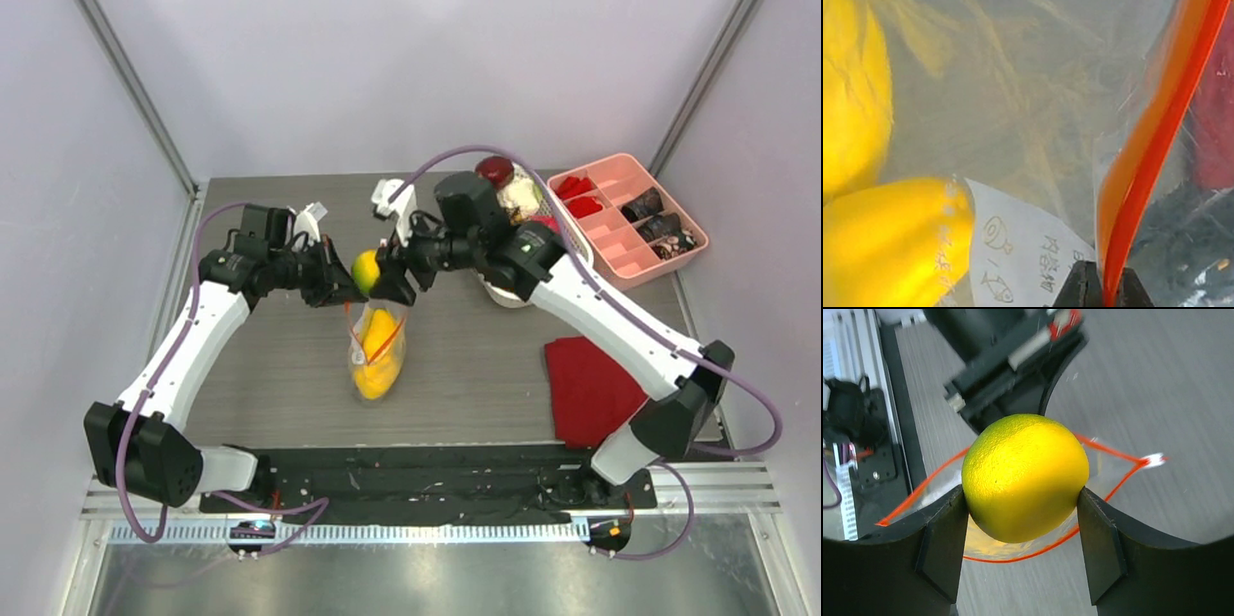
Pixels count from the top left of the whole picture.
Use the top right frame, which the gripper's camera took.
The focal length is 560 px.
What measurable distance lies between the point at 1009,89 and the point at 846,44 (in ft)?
0.471

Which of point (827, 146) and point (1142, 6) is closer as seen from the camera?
point (827, 146)

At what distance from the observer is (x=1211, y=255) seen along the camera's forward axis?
599mm

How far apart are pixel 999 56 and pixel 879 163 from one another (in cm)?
12.7

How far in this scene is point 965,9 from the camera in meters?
0.365

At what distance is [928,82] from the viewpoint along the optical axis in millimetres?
358

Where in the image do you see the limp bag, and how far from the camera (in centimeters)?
[1016, 31], 39.1 centimeters

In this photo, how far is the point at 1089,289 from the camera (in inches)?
4.58

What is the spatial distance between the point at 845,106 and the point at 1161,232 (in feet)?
1.205

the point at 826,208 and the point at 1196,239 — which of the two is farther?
the point at 1196,239

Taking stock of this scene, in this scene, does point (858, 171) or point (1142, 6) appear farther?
point (1142, 6)

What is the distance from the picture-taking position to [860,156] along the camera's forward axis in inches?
11.07

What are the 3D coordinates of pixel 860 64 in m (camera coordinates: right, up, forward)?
(-0.076, 0.040, 0.275)

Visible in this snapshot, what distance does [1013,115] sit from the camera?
39.8 centimetres

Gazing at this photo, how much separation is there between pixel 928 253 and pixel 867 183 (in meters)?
0.047

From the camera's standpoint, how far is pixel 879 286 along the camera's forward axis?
273mm

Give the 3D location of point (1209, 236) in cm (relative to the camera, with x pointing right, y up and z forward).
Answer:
(20.0, -9.2, 59.2)

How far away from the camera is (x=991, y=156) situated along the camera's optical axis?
392 millimetres
